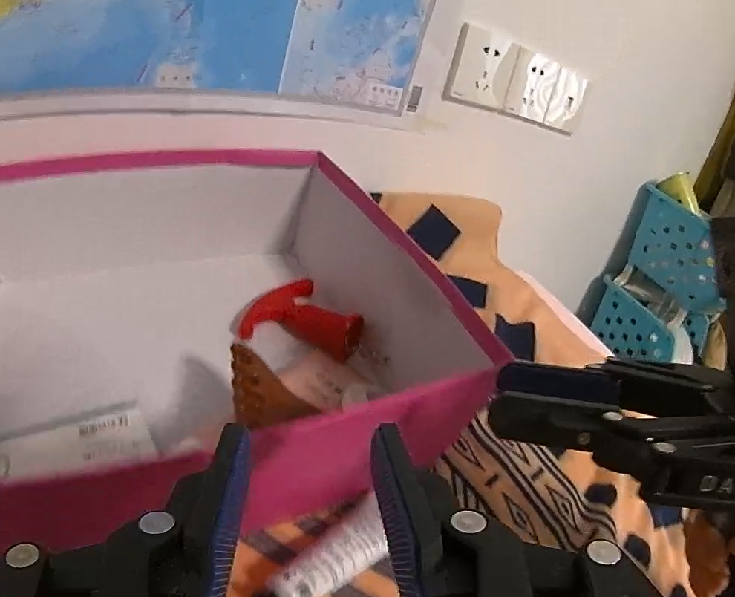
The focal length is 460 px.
(1) Check whether the surface at [632, 76] lies at a greater depth than the surface at [193, 386].
Options: Yes | No
Solution: Yes
(2) What is the distance between the camera and the surface at [603, 221]?
Options: 42.9 in | 30.3 in
Solution: 30.3 in
(3) what depth is the surface at [142, 295] at
Options: 26.7 in | 38.9 in | 12.6 in | 18.4 in
Solution: 12.6 in
